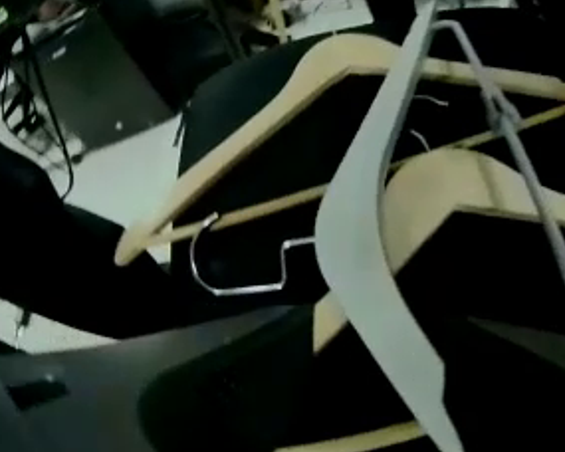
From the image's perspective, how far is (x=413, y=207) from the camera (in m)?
0.176

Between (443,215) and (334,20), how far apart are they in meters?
1.406

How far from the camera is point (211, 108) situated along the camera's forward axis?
0.952 ft

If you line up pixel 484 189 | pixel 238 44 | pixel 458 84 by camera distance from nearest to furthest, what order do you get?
pixel 484 189 < pixel 458 84 < pixel 238 44

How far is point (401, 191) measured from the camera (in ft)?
0.595

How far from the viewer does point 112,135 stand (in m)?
1.214

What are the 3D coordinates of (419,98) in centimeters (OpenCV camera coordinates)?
(11.1, -10.6, 21.5)

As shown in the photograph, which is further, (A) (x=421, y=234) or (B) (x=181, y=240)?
(B) (x=181, y=240)

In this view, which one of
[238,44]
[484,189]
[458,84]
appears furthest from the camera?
[238,44]

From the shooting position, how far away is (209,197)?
244 millimetres

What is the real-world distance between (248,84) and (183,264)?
0.583 feet

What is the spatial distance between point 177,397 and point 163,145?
121.2 centimetres

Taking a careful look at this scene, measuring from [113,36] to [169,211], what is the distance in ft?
3.131

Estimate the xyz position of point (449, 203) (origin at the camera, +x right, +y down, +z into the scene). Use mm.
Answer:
(103, -11, 168)

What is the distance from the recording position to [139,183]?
1.113 metres

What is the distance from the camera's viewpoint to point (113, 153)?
1231 millimetres

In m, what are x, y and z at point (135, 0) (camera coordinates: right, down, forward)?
(-0.598, -0.765, 0.915)

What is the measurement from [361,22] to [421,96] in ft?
4.061

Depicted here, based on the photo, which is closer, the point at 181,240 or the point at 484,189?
the point at 484,189

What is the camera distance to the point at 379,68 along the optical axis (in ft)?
0.742

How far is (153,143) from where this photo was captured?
116.9cm

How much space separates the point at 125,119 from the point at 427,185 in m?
1.272
